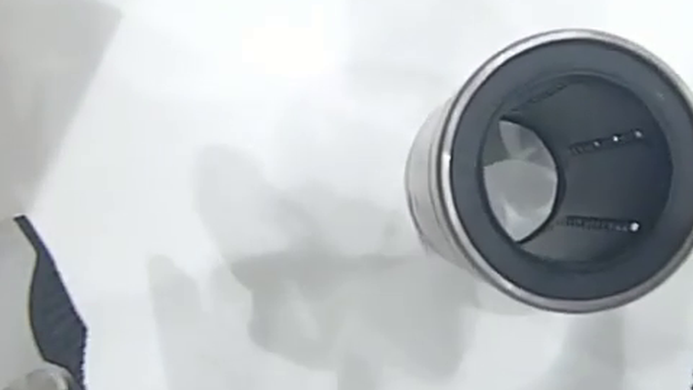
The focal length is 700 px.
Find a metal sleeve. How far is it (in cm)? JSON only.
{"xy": [569, 174], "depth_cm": 17.9}
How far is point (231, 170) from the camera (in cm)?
18.8
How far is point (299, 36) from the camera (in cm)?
19.0
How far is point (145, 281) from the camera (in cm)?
18.6
